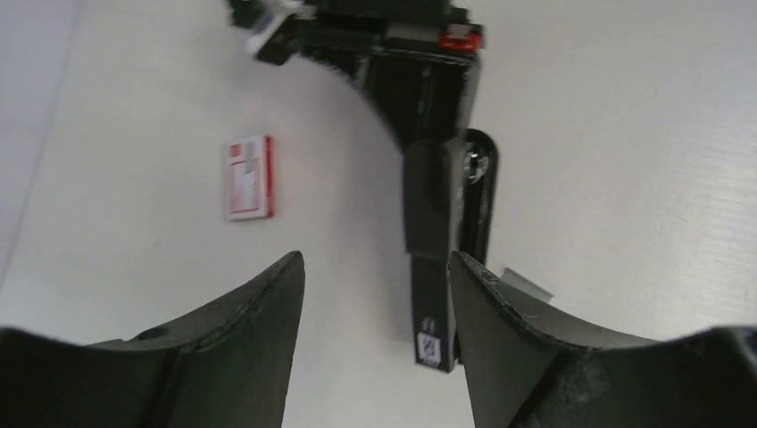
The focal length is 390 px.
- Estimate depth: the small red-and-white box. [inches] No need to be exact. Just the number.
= 12
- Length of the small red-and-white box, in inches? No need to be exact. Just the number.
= 3
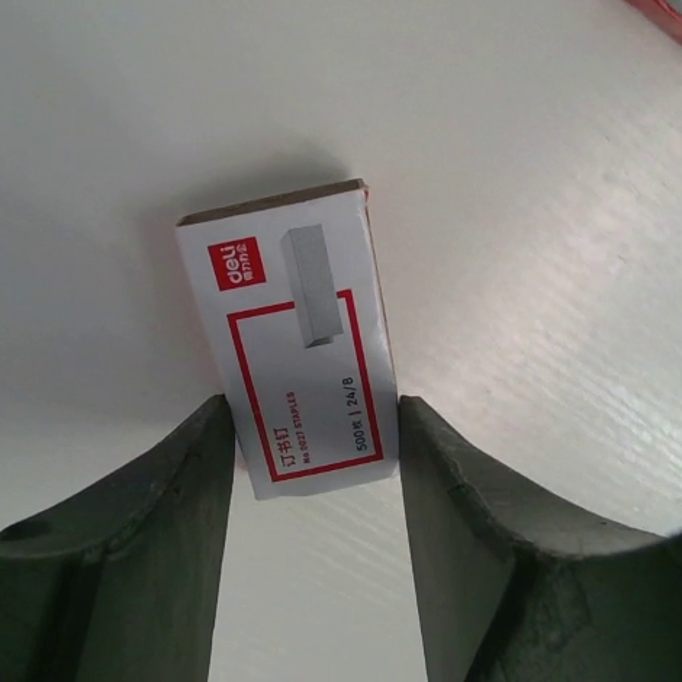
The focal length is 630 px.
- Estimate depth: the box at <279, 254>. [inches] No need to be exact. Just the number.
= 5
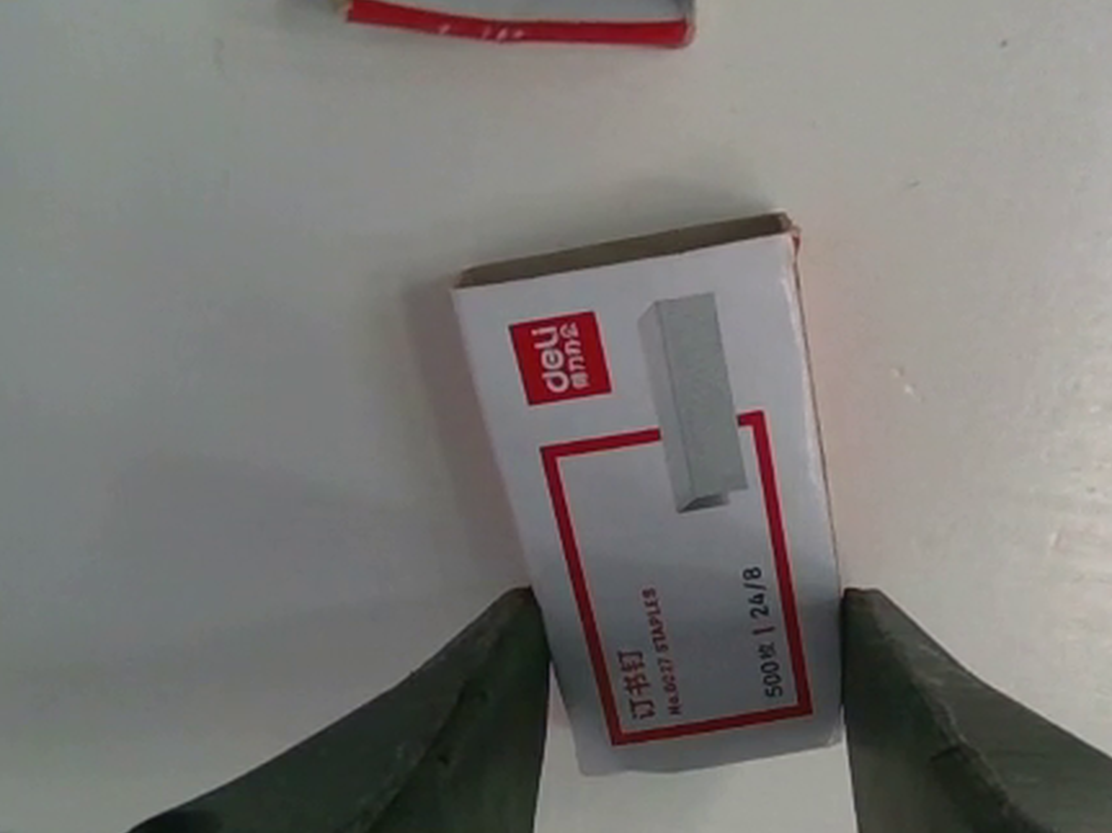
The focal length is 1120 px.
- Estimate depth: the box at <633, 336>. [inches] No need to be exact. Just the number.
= 5
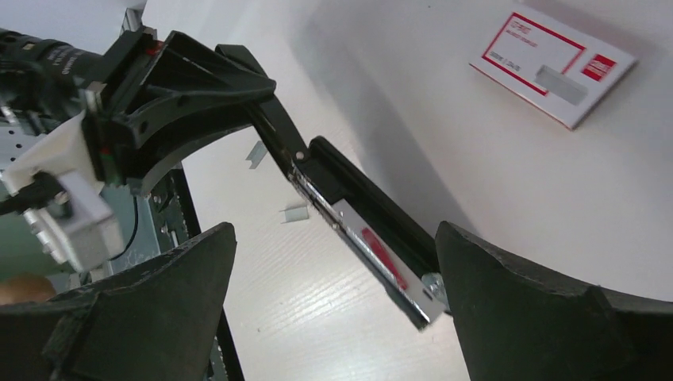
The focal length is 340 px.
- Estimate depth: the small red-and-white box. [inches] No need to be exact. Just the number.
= 7
